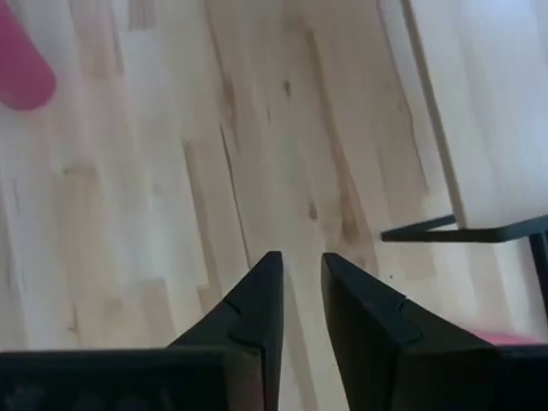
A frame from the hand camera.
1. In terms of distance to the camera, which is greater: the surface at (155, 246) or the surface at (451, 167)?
The surface at (155, 246)
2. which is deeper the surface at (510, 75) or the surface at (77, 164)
The surface at (77, 164)
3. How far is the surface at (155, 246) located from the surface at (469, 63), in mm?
Approx. 336 mm
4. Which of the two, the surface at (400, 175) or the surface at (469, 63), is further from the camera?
The surface at (400, 175)
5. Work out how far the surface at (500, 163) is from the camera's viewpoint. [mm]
Approx. 300 mm
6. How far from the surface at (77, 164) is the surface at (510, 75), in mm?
Approx. 412 mm
